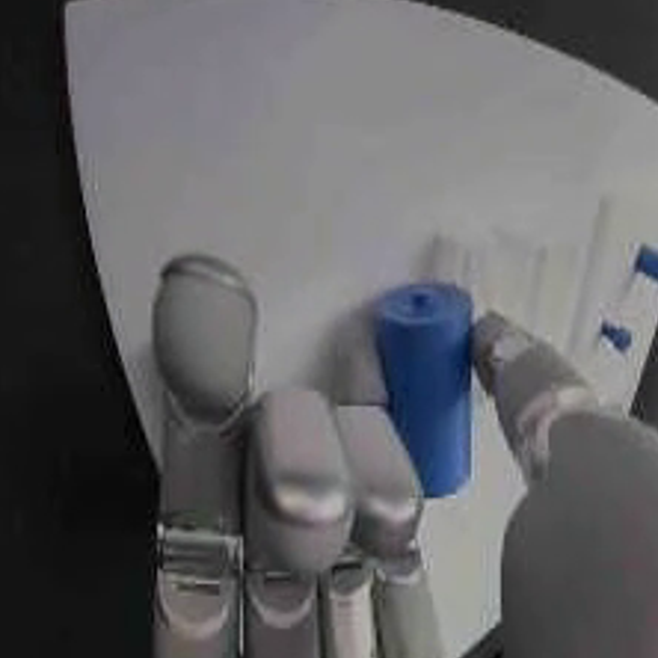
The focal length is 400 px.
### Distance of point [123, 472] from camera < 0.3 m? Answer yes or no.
Yes

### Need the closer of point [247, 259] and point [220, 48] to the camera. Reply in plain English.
Point [220, 48] is in front.

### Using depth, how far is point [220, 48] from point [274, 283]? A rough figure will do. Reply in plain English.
About 0.06 m.

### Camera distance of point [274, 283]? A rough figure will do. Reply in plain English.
0.13 m or so.

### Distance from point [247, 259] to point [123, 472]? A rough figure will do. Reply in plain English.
It's about 0.07 m.

